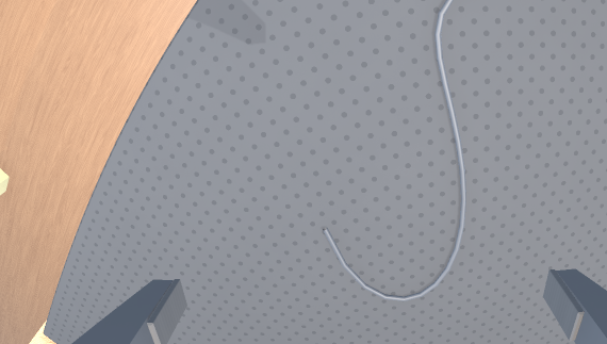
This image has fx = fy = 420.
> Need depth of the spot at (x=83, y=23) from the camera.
Approximately 114 centimeters.
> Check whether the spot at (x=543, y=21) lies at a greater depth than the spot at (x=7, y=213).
No.
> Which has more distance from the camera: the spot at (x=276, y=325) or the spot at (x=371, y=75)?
The spot at (x=276, y=325).
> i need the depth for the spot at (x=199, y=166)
Approximately 30 centimeters.
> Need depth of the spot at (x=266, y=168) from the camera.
Approximately 29 centimeters.
